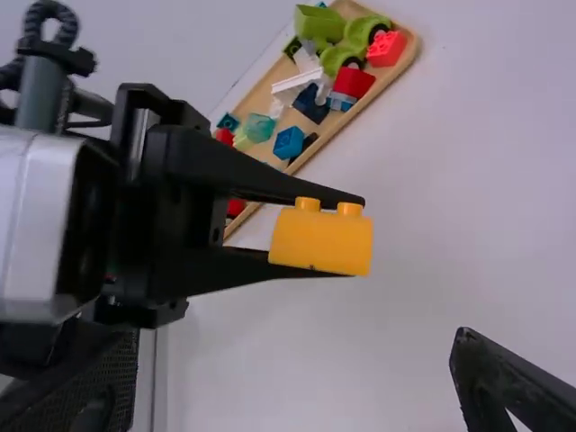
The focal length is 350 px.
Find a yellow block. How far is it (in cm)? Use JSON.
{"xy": [315, 238], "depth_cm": 12.4}
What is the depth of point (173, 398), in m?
0.407
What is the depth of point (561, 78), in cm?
25.8
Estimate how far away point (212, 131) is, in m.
0.709
